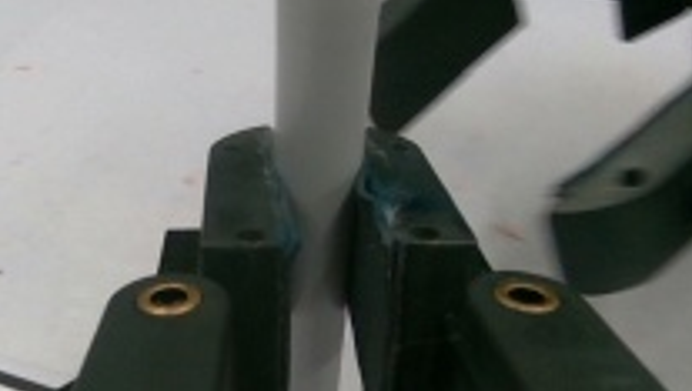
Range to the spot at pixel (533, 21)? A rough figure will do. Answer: 35 cm
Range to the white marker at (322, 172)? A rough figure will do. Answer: 7 cm
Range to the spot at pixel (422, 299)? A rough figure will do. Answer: 6 cm
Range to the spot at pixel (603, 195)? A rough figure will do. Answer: 10 cm
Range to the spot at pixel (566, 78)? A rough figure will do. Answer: 31 cm
